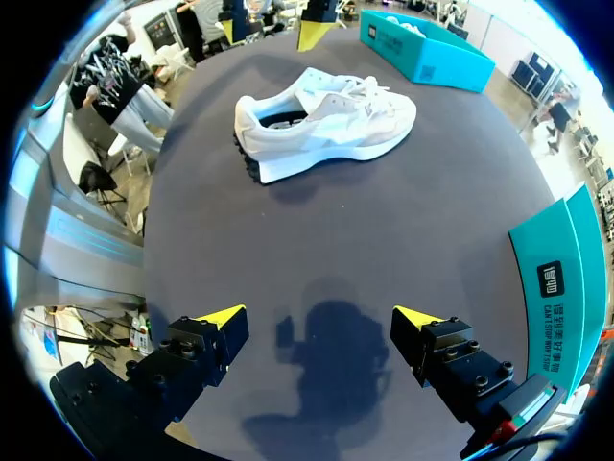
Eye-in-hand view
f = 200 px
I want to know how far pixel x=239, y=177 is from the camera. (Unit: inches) 11.6 in
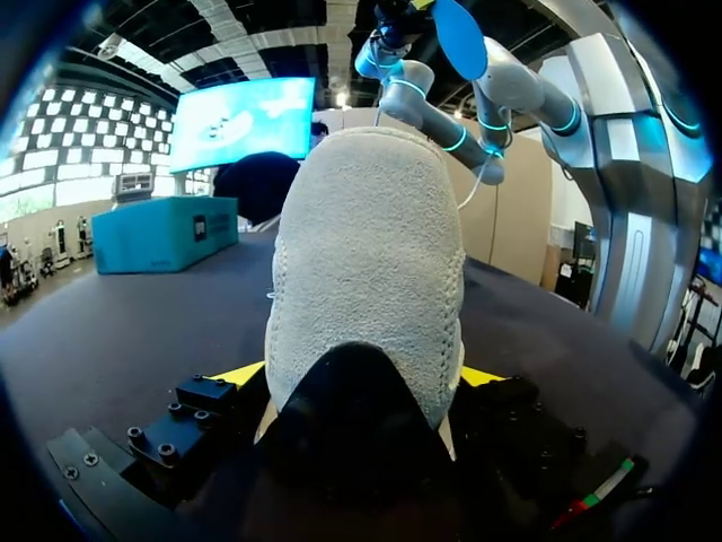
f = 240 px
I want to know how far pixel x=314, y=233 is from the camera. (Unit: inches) 2.6 in
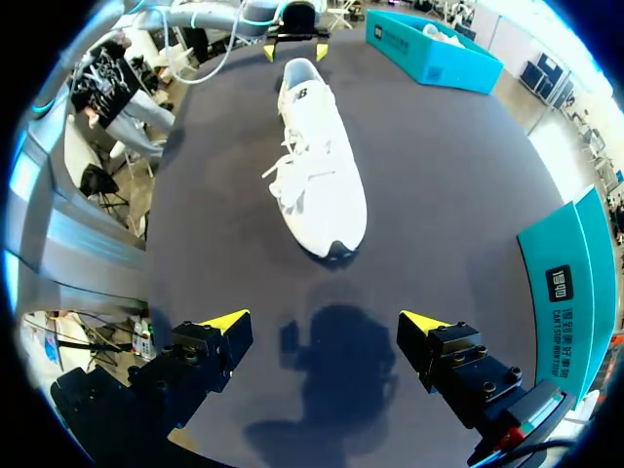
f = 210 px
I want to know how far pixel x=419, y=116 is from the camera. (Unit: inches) 12.6 in
